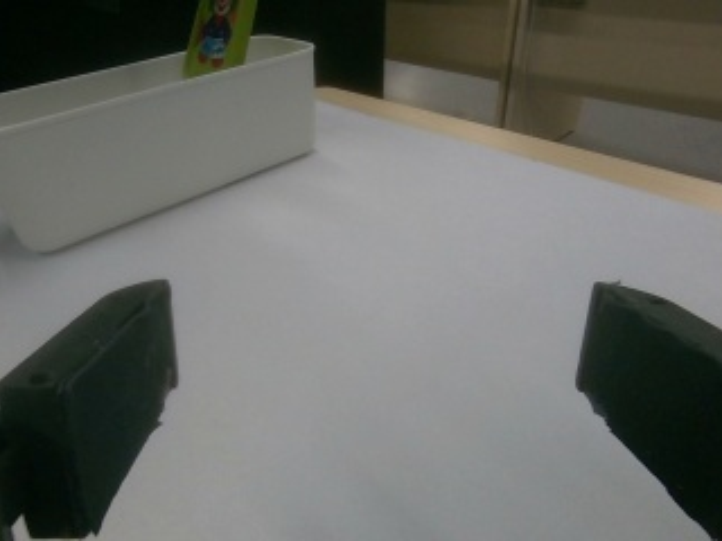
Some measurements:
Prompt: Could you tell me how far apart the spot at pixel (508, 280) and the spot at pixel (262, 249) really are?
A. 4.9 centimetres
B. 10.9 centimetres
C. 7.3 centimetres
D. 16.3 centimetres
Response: D

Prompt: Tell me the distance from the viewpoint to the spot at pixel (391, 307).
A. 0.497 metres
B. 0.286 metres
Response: B

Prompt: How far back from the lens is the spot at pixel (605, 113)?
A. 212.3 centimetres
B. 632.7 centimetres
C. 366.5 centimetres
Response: A

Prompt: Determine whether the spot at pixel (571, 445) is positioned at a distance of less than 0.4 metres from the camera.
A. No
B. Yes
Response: B

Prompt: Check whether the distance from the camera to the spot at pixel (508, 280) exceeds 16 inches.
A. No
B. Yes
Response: A

